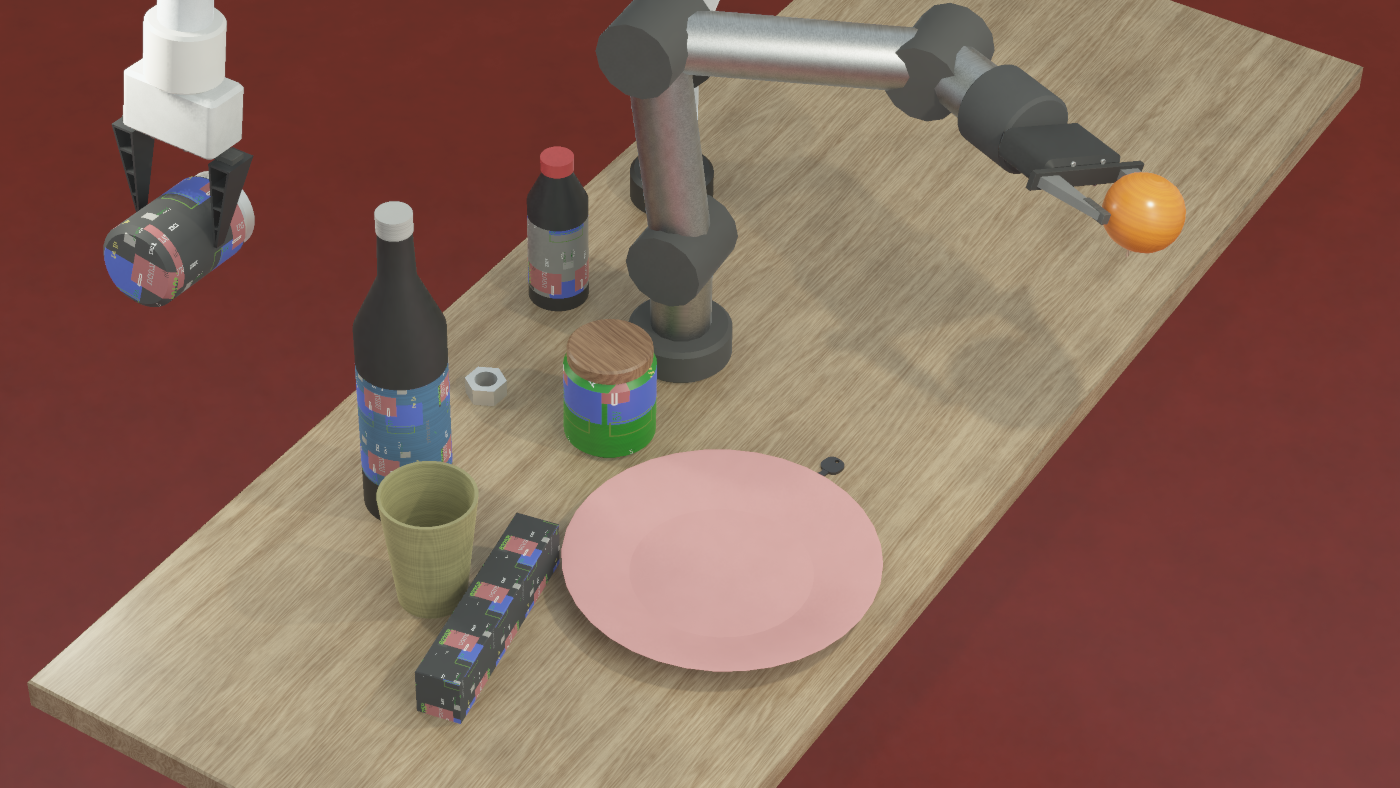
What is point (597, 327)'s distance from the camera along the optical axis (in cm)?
266.6

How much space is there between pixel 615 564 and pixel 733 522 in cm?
11.3

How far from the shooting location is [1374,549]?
355.6 centimetres

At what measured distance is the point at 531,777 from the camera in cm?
240.5

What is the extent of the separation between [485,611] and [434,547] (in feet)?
0.214

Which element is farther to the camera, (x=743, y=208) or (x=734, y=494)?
(x=743, y=208)

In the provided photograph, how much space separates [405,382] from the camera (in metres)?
2.514

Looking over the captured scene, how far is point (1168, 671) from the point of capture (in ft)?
11.161

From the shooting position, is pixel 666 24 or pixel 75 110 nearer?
pixel 666 24

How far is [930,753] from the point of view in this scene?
10.835 ft

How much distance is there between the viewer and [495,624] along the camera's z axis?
8.094ft

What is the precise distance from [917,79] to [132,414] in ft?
4.619

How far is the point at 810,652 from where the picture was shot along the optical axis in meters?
2.483

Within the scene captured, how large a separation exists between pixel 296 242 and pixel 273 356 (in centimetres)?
22.5

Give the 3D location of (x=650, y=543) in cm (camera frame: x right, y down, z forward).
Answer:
(-4.1, 12.5, 260.1)

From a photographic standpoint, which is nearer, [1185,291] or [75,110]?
[1185,291]

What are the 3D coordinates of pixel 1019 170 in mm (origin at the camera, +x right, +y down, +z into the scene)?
(257, -180, 2513)
